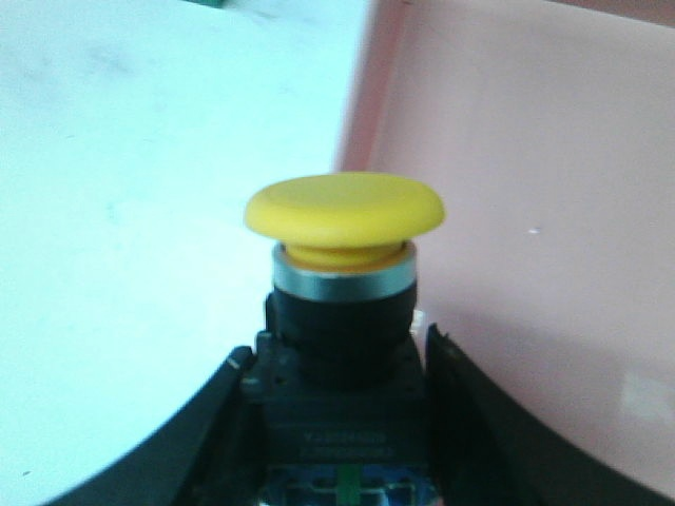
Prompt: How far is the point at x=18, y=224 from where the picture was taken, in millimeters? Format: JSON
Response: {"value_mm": 342}

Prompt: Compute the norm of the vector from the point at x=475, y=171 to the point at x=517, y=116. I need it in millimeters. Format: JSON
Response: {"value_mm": 44}

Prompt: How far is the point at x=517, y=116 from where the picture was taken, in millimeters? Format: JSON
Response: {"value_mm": 327}

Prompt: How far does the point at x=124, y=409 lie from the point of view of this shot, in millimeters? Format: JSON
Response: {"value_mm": 324}

